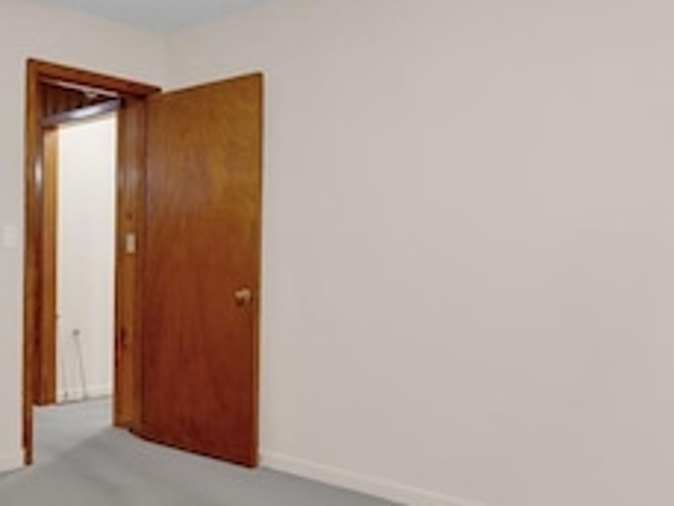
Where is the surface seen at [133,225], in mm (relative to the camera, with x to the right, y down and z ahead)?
(-1242, -170, 4289)

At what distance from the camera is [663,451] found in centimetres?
283

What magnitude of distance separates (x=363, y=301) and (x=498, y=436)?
0.78 metres

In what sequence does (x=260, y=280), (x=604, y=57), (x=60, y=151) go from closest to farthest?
(x=604, y=57), (x=260, y=280), (x=60, y=151)

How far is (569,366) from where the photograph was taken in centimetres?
300

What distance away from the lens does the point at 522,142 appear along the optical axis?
10.2 ft

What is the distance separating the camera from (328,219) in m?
3.57

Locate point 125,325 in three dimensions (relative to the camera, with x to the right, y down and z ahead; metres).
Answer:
(-1.32, 0.45, 4.35)

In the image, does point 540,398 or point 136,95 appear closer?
point 540,398

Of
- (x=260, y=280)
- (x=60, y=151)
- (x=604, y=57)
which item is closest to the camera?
(x=604, y=57)

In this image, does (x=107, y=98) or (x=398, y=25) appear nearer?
(x=398, y=25)

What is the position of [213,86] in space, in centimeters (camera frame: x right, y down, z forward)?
(-68, -88, 388)

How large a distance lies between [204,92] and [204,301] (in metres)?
1.12

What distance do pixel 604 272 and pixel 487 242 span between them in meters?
0.42

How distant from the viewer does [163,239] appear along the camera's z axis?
406 centimetres

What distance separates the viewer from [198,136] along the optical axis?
3.94 meters

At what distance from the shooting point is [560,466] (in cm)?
300

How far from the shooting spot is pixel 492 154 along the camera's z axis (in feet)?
10.4

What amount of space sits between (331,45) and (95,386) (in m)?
3.38

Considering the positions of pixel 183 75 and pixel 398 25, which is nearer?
pixel 398 25

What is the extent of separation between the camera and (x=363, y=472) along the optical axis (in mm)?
3442

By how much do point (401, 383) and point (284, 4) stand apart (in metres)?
1.91

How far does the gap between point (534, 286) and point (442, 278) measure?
36 centimetres
